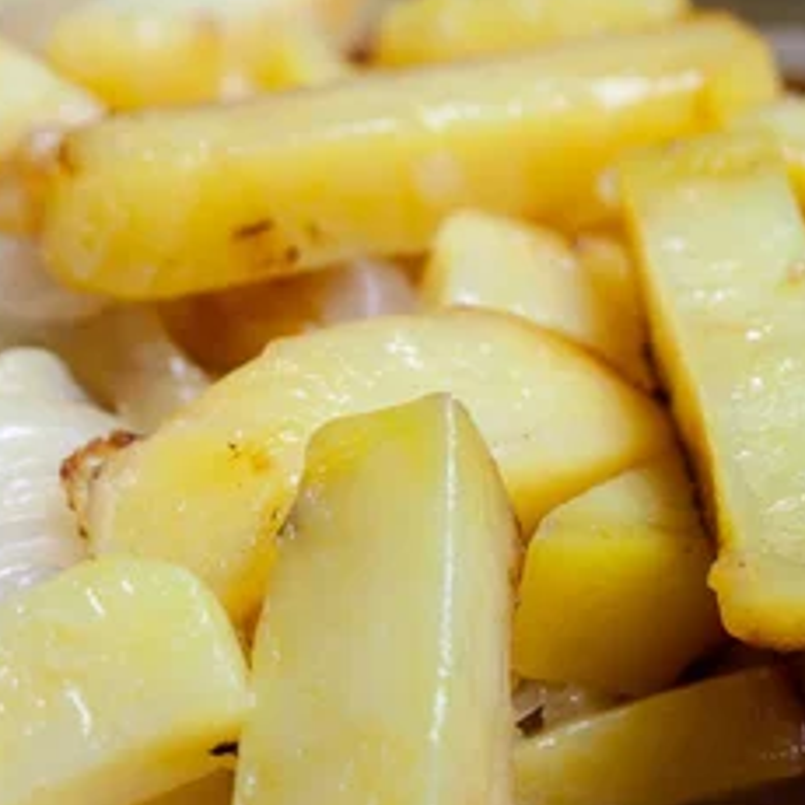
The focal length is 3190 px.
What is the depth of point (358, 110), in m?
0.263
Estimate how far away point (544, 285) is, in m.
0.261
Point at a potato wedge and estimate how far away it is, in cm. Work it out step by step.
Position in the image: (376, 159)
Opposite edges: (40, 236), (768, 68)
Span in pixels = √((768 − 40)² + (236 − 68)²) = 747 px
Physical span ≈ 6.2 cm
Depth = focal length × physical span / span in pixels = 3190 × 6.2 / 747 = 26.5 cm
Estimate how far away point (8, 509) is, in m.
0.241
